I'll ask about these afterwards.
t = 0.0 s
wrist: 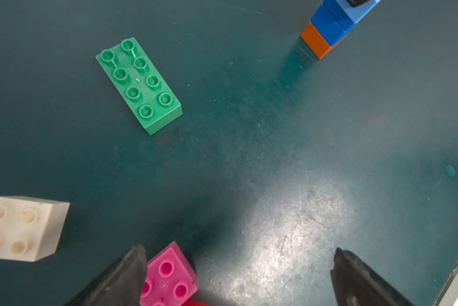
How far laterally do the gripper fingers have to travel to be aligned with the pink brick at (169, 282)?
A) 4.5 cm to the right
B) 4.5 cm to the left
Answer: B)
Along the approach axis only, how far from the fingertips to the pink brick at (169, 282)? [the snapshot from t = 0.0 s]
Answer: 1.7 cm
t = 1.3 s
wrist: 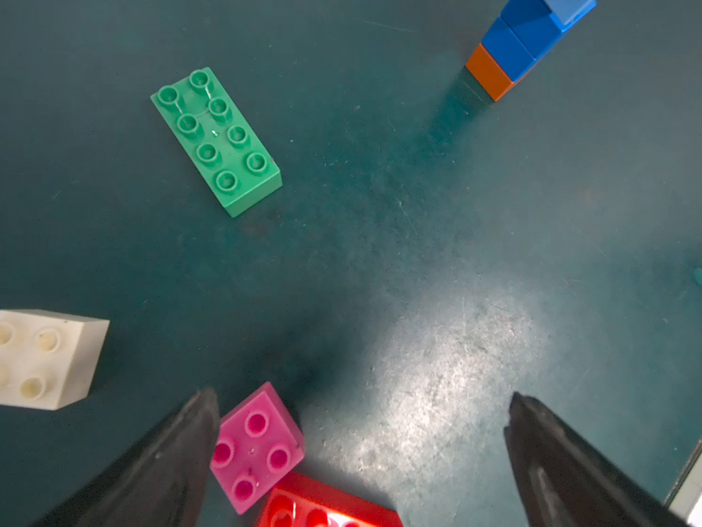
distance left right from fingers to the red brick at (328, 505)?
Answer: 1.6 cm to the left
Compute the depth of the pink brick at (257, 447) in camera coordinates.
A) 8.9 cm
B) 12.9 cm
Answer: B)
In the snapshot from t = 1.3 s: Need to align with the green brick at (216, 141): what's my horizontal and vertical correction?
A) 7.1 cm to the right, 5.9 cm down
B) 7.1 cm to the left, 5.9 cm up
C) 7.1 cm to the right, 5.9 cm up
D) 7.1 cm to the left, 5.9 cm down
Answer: B)
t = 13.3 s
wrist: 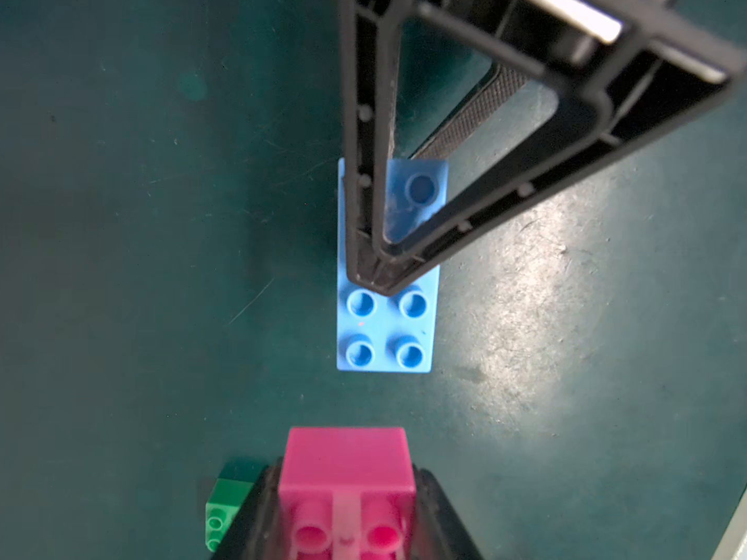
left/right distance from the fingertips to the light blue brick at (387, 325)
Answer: 1.3 cm to the right
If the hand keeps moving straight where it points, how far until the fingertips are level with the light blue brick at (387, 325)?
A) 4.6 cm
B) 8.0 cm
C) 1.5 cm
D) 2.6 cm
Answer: A)
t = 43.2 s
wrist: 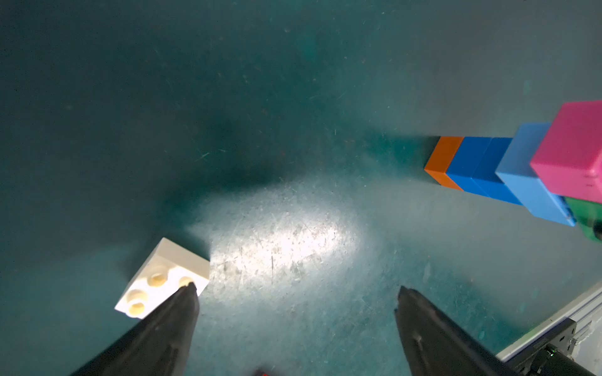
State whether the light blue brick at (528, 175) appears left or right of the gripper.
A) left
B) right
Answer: B)
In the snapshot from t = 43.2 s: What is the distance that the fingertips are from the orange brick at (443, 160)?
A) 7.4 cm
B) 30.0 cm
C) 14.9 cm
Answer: C)
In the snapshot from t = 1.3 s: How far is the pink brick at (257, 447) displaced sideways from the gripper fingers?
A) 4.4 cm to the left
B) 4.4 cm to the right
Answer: A)
